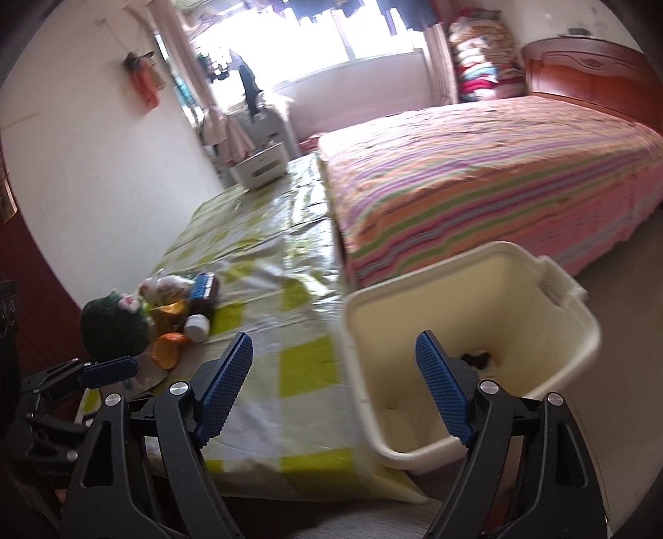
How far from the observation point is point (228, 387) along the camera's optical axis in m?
0.08

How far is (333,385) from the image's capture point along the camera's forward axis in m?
0.19

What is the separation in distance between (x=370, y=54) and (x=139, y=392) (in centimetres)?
322.0

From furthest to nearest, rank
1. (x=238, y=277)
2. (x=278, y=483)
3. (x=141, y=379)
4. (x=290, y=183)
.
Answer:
(x=290, y=183), (x=238, y=277), (x=141, y=379), (x=278, y=483)

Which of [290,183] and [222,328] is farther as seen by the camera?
[290,183]

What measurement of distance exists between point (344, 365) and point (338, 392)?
0.084ft

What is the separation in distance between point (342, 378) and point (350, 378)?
0.01 m

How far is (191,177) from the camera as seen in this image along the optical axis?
4.303 ft

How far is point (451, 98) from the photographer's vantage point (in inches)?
81.68

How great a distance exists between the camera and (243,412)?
0.20m

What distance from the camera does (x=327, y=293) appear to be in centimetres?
28.9

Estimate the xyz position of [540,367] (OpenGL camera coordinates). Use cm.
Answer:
(23.2, -10.9, -20.0)

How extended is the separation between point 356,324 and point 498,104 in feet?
5.57

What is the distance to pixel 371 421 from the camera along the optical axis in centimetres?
15.0

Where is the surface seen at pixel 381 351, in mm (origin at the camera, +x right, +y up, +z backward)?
(51, -88, -267)

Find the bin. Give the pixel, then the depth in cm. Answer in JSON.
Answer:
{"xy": [468, 331], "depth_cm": 28.3}

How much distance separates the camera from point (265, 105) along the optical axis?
174.5 centimetres
